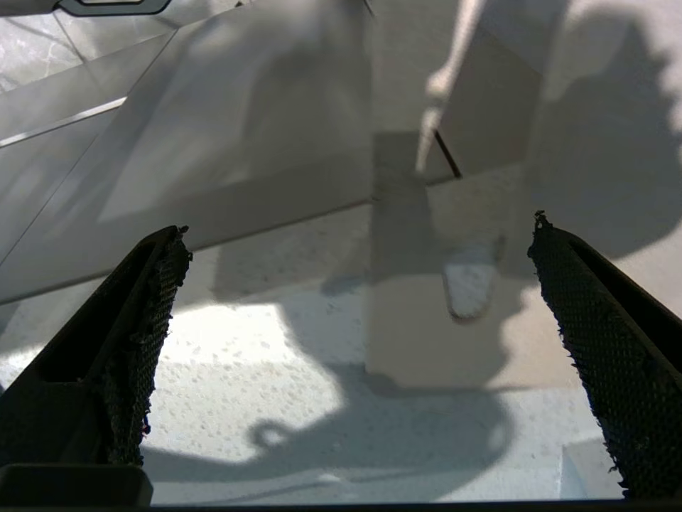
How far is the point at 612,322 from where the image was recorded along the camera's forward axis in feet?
0.301

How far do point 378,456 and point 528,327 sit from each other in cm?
12.0

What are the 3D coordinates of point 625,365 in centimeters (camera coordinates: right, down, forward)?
(5.3, 2.1, 8.7)

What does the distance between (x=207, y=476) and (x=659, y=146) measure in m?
0.271

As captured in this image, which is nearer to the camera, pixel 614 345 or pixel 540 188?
pixel 614 345

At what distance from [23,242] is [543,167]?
0.335 m

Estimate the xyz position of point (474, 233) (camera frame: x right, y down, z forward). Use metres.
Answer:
(0.047, -0.008, 0.166)

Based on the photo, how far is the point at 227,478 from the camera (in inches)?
10.55

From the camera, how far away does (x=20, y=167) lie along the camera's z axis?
1.459 ft

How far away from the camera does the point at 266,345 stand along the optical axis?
0.190 metres

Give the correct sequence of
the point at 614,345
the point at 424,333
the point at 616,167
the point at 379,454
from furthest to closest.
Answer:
the point at 379,454, the point at 424,333, the point at 616,167, the point at 614,345

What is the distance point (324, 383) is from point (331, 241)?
2.79 inches

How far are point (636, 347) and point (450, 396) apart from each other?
0.517 ft

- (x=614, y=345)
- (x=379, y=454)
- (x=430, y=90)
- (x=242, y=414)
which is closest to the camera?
(x=614, y=345)

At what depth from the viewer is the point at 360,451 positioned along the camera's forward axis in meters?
0.260

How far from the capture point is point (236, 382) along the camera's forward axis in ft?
0.674

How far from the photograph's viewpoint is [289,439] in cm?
24.1

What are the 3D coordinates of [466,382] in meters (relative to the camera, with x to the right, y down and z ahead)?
(0.061, 0.062, 0.226)

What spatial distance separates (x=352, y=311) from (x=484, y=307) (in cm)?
5.7

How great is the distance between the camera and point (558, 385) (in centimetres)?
24.3

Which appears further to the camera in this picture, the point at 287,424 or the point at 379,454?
the point at 379,454

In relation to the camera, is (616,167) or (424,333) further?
(424,333)

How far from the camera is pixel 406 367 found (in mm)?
209
